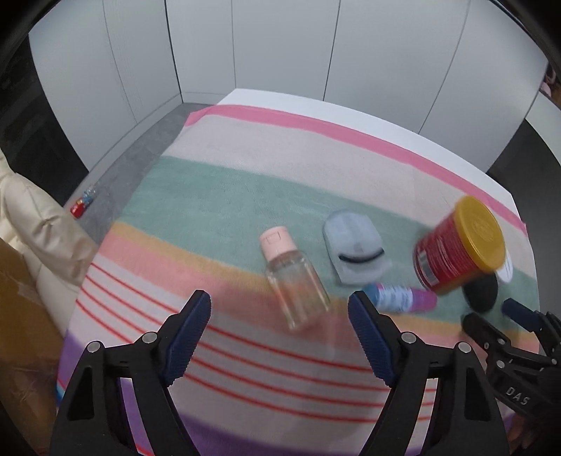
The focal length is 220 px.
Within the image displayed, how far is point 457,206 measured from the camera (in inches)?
4.06

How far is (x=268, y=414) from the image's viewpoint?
9.7 centimetres

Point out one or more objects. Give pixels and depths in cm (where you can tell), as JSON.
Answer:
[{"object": "pink cap", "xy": [277, 243], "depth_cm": 12.9}, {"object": "striped cloth", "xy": [224, 210], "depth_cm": 16.1}, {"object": "yellow lid", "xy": [482, 234]}, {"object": "brown cardboard box", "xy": [21, 316]}, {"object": "cream jacket", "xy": [35, 225]}, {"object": "pale blue eyelash curler case", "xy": [352, 251], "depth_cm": 13.3}]

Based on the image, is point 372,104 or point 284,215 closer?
point 284,215

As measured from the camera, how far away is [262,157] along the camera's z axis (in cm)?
19.2

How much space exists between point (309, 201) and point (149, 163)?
3.169 ft

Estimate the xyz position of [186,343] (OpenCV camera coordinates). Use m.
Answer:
(-0.039, 0.045, 0.077)

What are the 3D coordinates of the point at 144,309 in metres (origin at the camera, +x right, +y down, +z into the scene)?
(-0.093, 0.050, 0.121)

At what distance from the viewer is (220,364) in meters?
0.111

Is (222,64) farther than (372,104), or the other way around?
(222,64)

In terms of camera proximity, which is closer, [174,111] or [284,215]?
[284,215]

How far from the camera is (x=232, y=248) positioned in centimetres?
14.7

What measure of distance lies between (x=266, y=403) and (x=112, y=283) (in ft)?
0.455

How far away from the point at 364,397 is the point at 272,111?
29.8 centimetres

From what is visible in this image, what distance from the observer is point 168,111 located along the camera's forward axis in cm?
103.9

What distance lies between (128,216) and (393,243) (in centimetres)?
22.5

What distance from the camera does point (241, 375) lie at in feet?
0.355

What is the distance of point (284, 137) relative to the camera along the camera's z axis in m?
0.209
